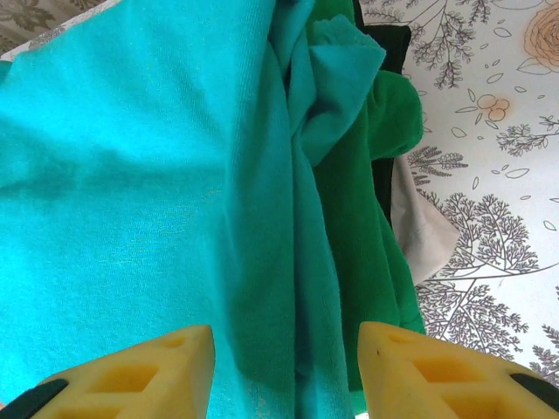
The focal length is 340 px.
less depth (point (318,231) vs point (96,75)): Point (318,231)
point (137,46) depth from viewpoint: 5 in
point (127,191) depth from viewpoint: 5 in
